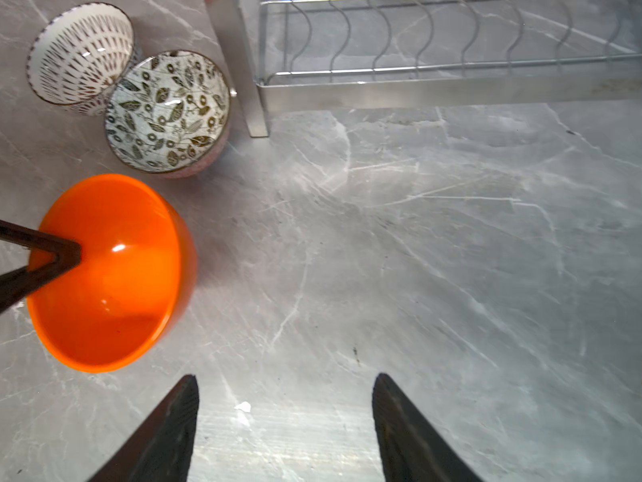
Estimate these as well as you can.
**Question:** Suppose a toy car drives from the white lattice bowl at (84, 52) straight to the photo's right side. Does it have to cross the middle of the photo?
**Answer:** yes

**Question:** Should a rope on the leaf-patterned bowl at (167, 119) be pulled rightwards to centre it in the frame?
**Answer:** yes

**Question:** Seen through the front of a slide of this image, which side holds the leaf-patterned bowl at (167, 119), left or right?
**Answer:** left

